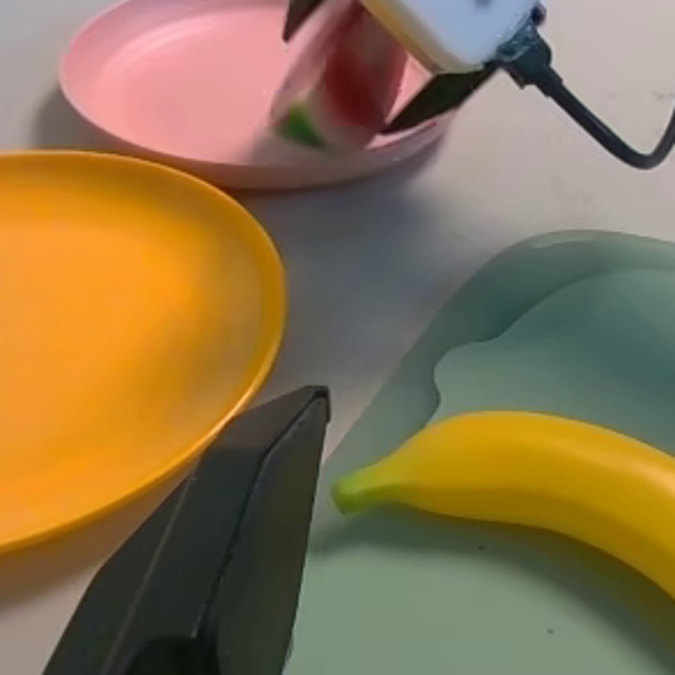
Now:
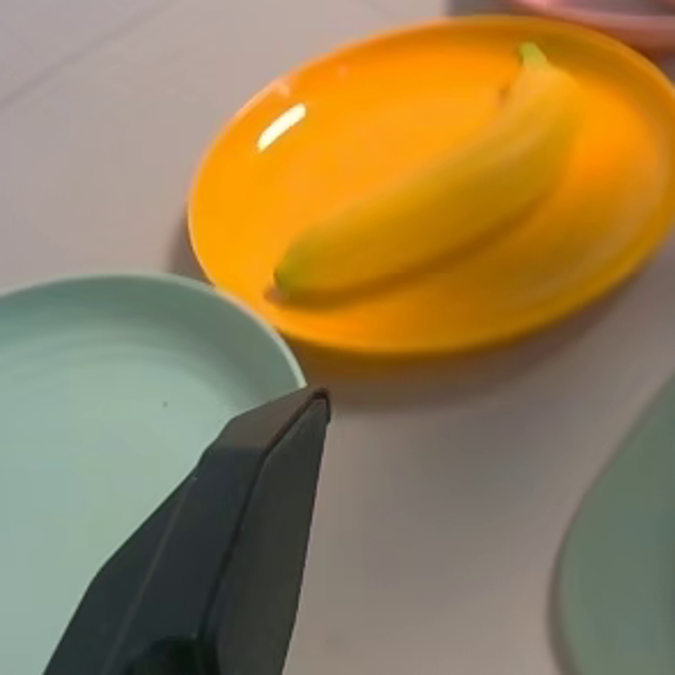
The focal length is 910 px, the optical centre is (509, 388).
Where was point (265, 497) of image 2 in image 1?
on the gripper
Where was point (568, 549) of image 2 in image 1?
out of view
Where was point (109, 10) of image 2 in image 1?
out of view
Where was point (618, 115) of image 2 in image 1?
[217, 262]
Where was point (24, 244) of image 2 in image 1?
out of view
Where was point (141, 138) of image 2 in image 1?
out of view
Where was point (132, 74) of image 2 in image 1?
out of view
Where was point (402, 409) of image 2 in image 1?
out of view
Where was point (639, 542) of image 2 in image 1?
out of view
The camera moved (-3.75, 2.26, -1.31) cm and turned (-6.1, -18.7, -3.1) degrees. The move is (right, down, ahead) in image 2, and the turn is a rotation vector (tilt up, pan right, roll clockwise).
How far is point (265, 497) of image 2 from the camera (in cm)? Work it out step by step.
In image 1: it moves with the camera, so can't triangulate
Depth ≈ 10.0 cm
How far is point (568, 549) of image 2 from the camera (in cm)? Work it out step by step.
In image 1: out of view, so can't triangulate
Depth ≈ 26.8 cm
